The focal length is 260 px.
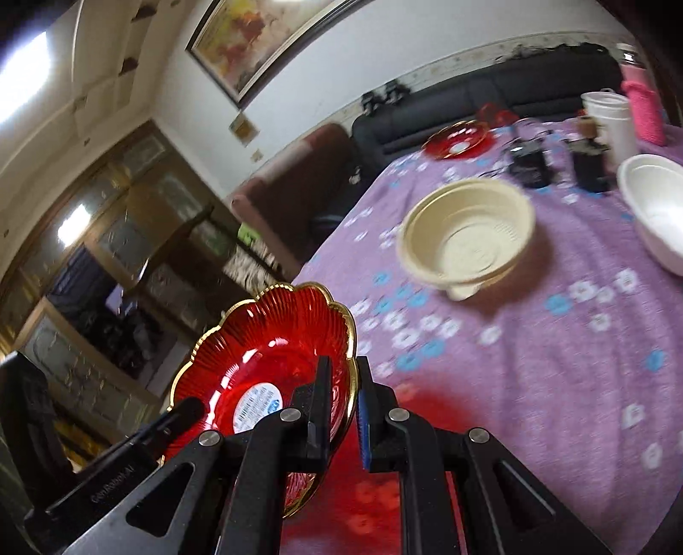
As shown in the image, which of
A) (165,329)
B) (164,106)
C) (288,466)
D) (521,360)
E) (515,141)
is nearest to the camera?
(288,466)

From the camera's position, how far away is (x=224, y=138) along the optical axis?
222.6cm

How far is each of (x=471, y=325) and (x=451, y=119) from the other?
1347 millimetres

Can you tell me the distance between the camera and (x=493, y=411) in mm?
152

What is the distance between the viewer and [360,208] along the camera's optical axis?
20.66 inches

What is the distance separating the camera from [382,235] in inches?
16.00

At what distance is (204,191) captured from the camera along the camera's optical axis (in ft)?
9.48

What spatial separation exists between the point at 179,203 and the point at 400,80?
277.2 cm

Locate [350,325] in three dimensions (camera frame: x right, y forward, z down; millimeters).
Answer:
(7, 133, 15)

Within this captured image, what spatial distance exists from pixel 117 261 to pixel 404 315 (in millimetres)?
3059

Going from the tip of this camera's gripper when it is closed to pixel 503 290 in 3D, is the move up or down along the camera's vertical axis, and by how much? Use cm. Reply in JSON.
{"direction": "up", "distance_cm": 4.1}

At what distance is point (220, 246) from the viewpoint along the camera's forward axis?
3.07 meters

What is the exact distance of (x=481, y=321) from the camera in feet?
0.69

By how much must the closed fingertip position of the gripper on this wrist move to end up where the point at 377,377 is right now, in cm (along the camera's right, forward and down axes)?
(3.8, 11.0, 4.2)

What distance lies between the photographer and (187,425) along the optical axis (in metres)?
0.14

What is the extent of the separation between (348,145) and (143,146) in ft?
8.87

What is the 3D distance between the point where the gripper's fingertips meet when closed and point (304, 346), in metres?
0.05

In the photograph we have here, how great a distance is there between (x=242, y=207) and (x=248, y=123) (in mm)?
1373

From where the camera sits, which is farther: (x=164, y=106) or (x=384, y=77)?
(x=164, y=106)

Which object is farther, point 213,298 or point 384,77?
point 384,77

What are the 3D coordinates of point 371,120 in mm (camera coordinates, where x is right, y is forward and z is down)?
(211, 1333, -1065)

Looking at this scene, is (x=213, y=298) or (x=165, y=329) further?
(x=165, y=329)

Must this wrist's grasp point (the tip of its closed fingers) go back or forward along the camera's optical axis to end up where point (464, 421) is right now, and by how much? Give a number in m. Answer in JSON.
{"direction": "forward", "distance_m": 0.032}

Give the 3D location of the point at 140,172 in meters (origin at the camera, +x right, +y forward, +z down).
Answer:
(-2.382, 2.246, -1.484)

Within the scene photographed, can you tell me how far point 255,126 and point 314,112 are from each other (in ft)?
2.22

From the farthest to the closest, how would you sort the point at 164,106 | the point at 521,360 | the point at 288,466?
the point at 164,106 > the point at 521,360 > the point at 288,466

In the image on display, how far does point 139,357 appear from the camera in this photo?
3.50 metres
